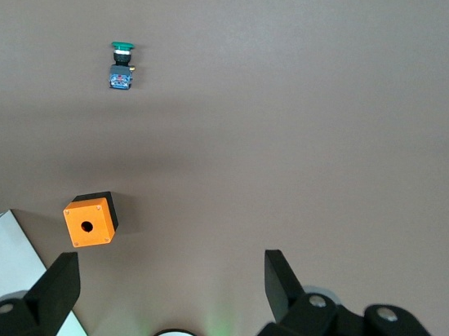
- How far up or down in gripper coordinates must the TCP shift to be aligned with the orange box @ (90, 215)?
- Down: 12.1 centimeters
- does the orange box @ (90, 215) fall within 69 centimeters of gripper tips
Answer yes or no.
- Yes
